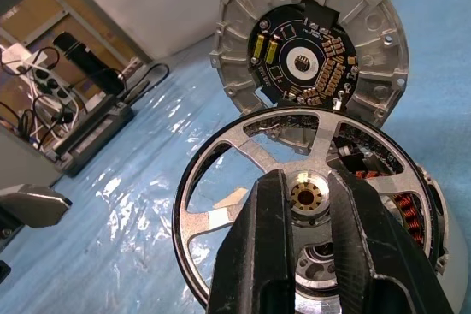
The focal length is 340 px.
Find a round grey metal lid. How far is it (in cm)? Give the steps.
Location: (357, 79)
Endpoints: (216, 26), (406, 43)
Size in pixels = √((406 - 216)² + (43 - 26)²) = 191 px
Actual size ≈ 8.4 cm
Depth = focal length × actual size / size in pixels = 340 × 8.4 / 191 = 15.0 cm
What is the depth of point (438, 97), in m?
0.199
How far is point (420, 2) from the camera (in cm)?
30.2
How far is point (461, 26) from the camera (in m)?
0.238
